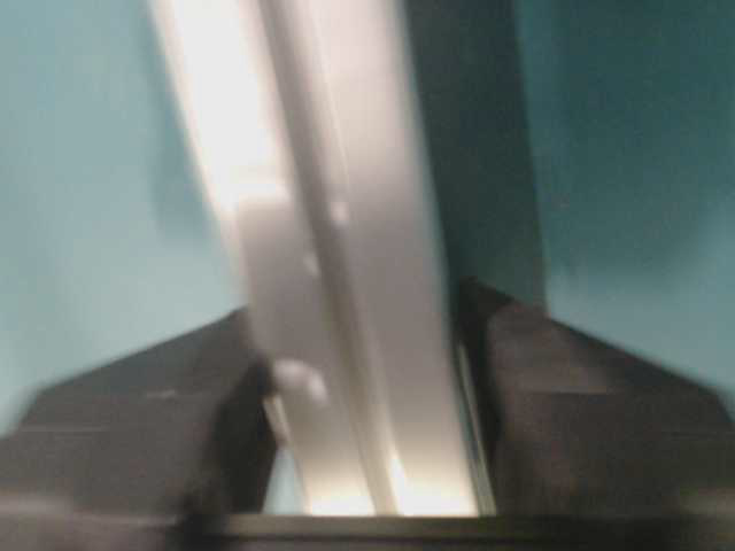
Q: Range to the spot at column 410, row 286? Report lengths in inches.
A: About 4.4 inches
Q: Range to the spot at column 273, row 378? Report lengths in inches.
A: About 4.7 inches
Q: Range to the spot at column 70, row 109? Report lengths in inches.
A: About 6.3 inches
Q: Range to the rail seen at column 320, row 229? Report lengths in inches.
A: About 4.3 inches
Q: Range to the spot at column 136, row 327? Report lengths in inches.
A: About 7.2 inches
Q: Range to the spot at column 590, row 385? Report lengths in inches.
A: About 3.6 inches
